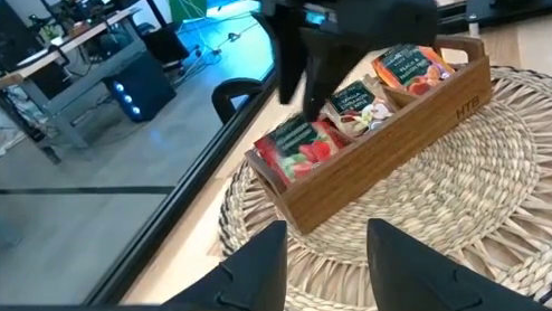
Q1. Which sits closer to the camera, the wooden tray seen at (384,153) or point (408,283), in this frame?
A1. Point (408,283)

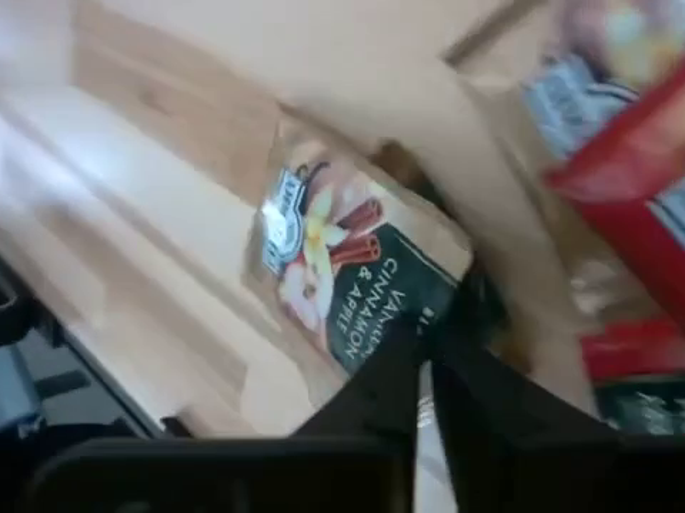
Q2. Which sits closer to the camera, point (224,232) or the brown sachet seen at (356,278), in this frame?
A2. The brown sachet seen at (356,278)

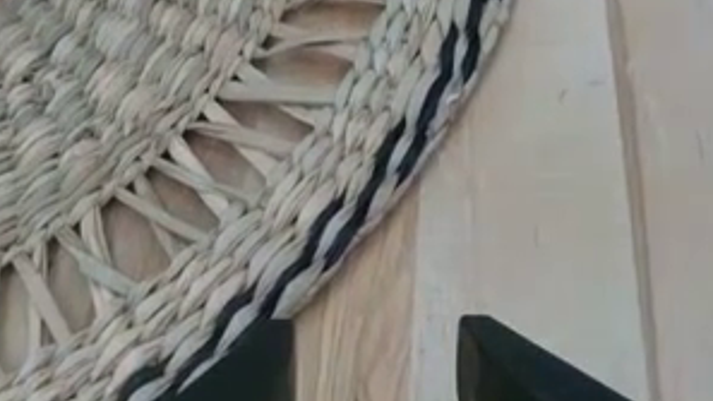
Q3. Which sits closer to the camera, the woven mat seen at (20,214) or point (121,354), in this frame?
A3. Point (121,354)

